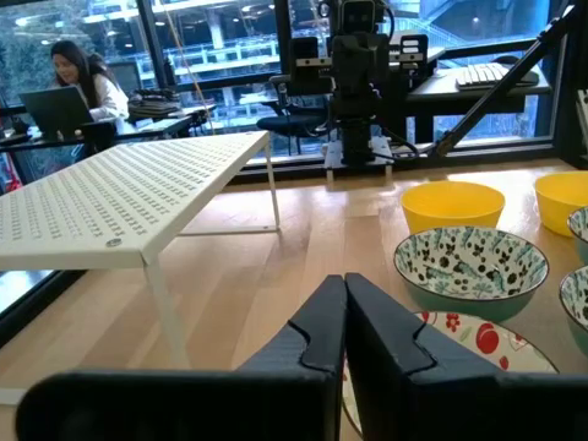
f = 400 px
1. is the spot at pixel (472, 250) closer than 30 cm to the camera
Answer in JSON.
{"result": false}
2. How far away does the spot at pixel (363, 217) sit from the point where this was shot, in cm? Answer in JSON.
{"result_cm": 58.5}
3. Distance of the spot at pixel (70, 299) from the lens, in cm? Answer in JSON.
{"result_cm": 47.4}
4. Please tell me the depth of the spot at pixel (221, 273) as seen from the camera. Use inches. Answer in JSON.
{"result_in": 19.1}
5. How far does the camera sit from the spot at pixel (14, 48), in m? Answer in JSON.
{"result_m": 3.184}
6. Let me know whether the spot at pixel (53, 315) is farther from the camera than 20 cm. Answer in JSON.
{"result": true}
